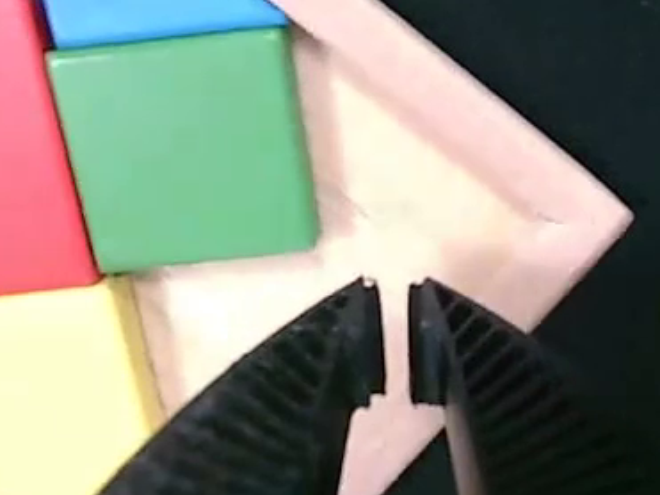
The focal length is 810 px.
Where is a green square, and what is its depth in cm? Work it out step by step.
Pixel: (184, 137)
Edges: (72, 163), (303, 136)
Size in the image = sqrt((303 - 72)^2 + (163 - 136)^2) = 233 px
Physical size: about 3.7 cm
Distance = focal length * physical size / size in the image = 810 * 3.7 / 233 = 12.9 cm
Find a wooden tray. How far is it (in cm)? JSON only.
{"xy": [442, 187], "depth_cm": 13.9}
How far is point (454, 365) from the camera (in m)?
0.109
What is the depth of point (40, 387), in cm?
14.2
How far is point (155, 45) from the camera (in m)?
0.125
